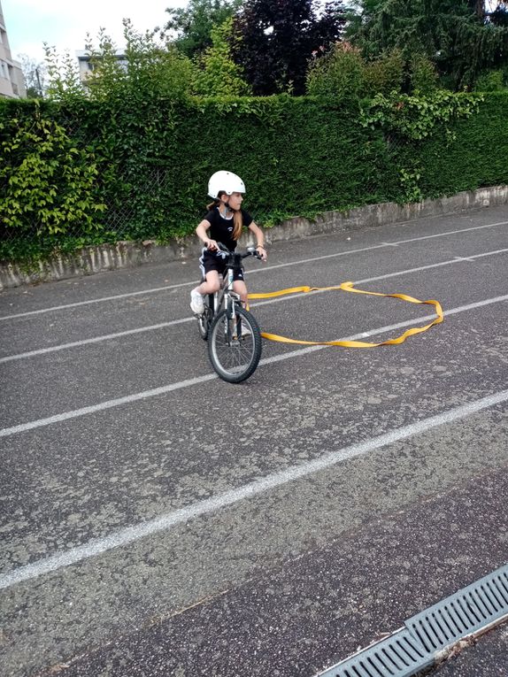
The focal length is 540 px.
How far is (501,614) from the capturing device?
2336 millimetres

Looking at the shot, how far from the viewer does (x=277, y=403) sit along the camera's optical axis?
4.50m

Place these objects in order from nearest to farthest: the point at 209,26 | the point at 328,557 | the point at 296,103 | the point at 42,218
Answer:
the point at 328,557
the point at 42,218
the point at 296,103
the point at 209,26

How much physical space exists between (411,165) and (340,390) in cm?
1139

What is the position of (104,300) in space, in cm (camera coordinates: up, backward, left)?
(61, -863, 239)

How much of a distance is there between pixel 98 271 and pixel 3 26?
179ft

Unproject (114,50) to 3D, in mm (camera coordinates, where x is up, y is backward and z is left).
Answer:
(5745, -10742, 2776)

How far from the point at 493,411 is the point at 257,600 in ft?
8.18

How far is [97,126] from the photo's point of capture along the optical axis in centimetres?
1045

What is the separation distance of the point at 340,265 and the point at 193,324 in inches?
155

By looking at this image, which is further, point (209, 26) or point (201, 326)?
point (209, 26)

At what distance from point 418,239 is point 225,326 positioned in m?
7.98

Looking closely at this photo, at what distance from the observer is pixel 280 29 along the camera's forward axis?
2061 centimetres

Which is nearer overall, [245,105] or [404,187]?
[245,105]

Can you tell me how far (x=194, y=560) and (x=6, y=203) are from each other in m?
8.82

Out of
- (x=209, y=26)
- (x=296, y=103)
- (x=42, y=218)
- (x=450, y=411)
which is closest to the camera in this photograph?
(x=450, y=411)

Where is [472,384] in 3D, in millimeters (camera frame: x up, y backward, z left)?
(-390, -4574, -1850)

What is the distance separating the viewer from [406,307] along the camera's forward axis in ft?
22.7

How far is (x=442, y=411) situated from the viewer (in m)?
4.16

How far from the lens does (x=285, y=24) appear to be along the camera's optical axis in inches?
811

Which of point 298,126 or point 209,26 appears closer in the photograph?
point 298,126

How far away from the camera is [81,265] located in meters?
10.8

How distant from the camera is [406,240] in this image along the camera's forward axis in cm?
1179
